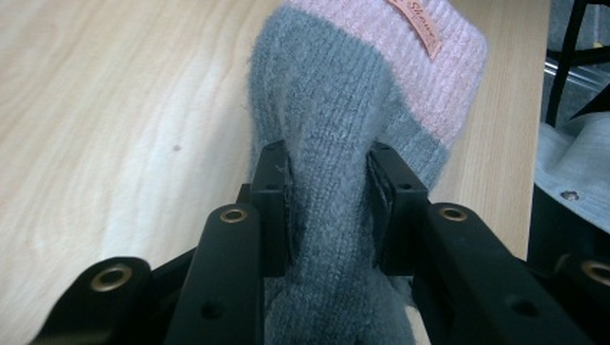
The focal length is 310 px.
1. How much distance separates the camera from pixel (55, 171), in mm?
Pixel (55, 171) sits about 187 millimeters away.
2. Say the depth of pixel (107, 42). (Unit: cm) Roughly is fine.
Pixel (107, 42) sits about 22 centimeters away.
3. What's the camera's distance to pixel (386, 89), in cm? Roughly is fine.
Looks like 10 centimeters.
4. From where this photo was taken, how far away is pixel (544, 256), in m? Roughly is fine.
Pixel (544, 256) sits about 0.20 meters away.
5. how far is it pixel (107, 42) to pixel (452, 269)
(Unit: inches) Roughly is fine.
It's about 10 inches.
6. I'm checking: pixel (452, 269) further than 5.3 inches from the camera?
no
